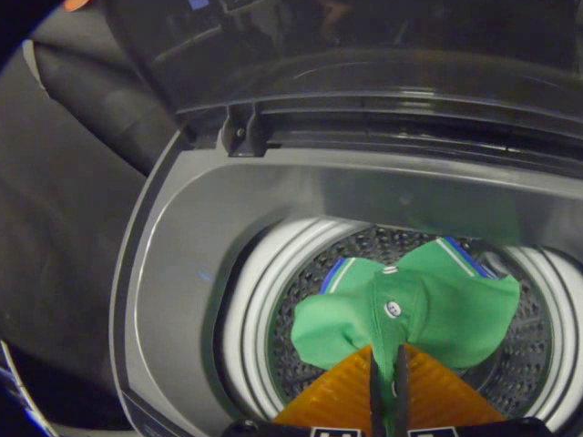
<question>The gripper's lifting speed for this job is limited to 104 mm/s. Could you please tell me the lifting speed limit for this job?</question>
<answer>The lifting speed limit is 104 mm/s.</answer>
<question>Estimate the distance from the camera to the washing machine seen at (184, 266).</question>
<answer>0.209 m</answer>
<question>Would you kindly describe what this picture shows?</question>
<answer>A gripper with orange fingers is holding a green garment with blue and white trim inside the drum of an open top-loading washing machine.</answer>
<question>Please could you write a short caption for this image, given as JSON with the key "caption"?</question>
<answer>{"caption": "Gripper pinching a green garment in an open washing machine"}</answer>
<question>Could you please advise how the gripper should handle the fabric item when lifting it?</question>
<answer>Please pinch a good fold of the fabric firmly and lift it slowly straight up so that it doesn't snag on the rim.</answer>
